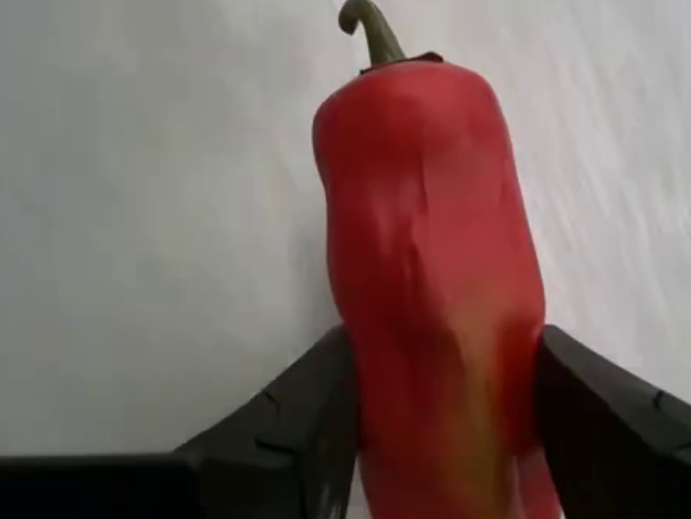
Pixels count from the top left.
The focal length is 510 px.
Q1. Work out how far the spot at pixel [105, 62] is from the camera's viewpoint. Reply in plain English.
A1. Its depth is about 0.166 metres.

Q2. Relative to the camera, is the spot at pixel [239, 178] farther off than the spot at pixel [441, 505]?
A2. yes

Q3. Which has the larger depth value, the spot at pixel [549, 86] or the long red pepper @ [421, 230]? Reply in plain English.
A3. The spot at pixel [549, 86] lies farther out.

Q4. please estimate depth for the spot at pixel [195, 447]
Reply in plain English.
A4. Somewhere near 0.063 metres.

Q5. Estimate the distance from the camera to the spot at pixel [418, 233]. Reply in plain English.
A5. Estimated at 0.087 metres.

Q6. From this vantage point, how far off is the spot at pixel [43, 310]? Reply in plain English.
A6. The spot at pixel [43, 310] sits about 0.151 metres away.

